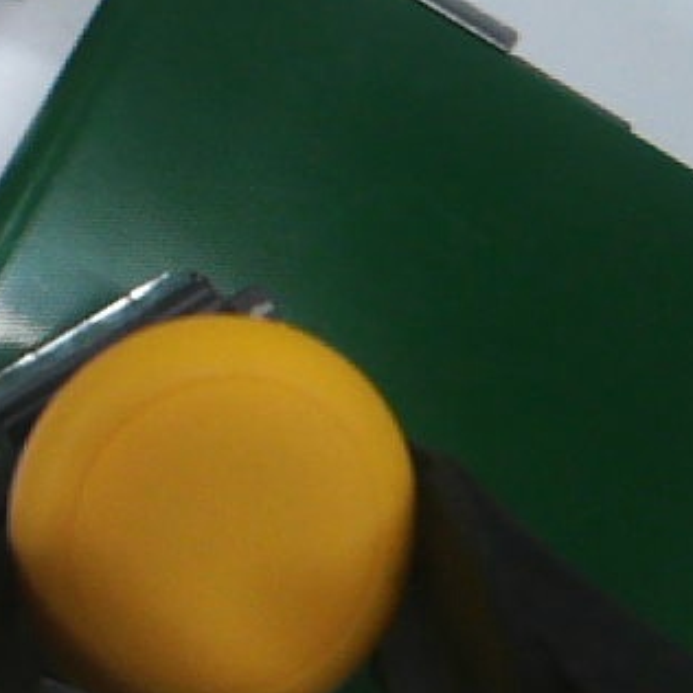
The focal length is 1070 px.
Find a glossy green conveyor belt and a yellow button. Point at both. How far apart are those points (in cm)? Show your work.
Glossy green conveyor belt: pixel (669, 382), depth ≈ 23.0 cm
Yellow button: pixel (211, 496), depth ≈ 10.3 cm
Gap across the image ≈ 9.7 cm
Depth gap = 23.0 − 10.3 = 12.7 cm
Distance = √(gap across the image² + depth gap²) = √(9.7² + 12.7²) = 16.0 cm
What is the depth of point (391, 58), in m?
0.223
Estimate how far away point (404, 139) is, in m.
0.222
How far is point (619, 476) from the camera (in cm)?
22.5
